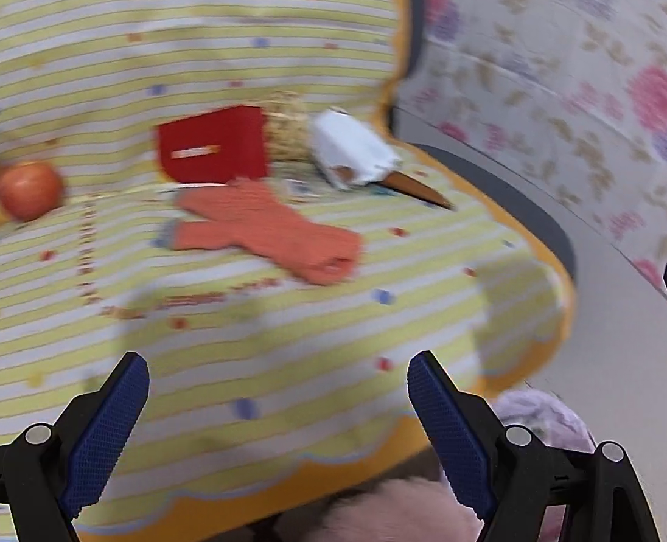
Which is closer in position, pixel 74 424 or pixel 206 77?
pixel 74 424

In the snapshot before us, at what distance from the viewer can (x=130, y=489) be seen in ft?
0.512

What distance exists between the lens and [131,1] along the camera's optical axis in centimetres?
26.9

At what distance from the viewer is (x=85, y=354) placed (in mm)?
204

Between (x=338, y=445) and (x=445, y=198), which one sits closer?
(x=338, y=445)

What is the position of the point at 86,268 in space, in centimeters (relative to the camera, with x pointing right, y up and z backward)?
(-20.1, 0.1, -26.1)

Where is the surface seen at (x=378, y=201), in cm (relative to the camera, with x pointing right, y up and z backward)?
(5.1, 7.5, -40.5)

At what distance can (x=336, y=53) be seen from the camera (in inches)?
17.38

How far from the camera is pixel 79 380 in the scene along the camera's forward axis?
0.623ft

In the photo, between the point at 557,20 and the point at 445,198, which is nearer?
the point at 445,198

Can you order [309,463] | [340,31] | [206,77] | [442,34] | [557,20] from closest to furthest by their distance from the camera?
[309,463], [206,77], [340,31], [557,20], [442,34]

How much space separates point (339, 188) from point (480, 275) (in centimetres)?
18.1

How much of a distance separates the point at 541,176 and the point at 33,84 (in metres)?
0.798

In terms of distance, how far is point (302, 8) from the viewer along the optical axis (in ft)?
1.246

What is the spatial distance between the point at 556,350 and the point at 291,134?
1.196 ft

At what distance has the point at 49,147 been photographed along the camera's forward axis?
0.317 metres

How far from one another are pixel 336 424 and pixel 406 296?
0.120 metres

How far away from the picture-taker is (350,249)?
0.298m

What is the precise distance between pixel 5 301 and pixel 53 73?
237mm

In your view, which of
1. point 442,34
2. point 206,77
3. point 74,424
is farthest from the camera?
point 442,34

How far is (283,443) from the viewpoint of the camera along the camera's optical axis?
8.03 inches

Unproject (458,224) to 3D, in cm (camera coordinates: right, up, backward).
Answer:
(13.7, 4.9, -39.0)

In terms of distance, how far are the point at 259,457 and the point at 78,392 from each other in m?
0.120
